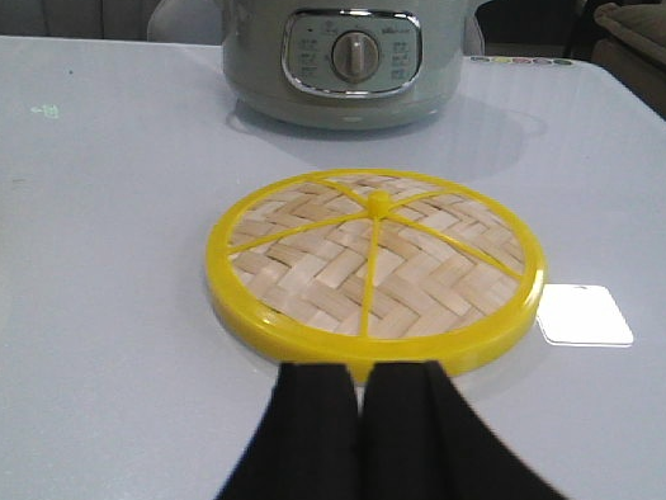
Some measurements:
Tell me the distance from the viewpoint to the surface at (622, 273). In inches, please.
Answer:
16.7 in.
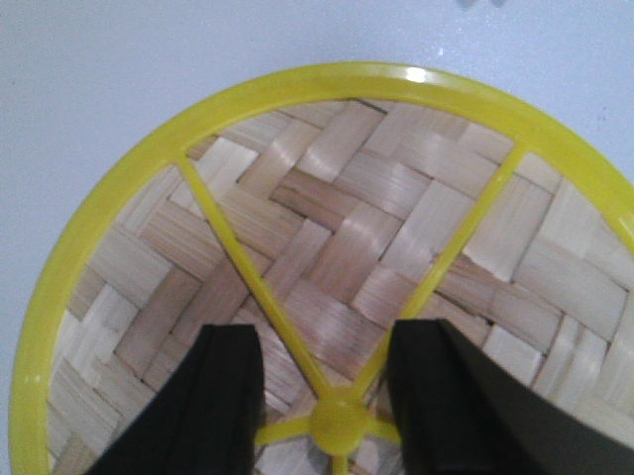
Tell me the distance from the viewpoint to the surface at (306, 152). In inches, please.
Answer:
6.0 in.
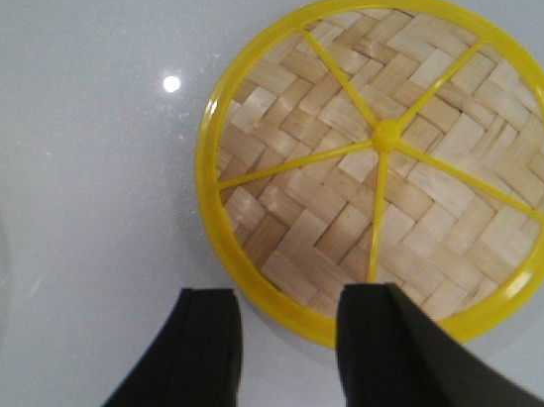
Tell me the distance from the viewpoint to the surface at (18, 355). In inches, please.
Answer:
11.4 in.
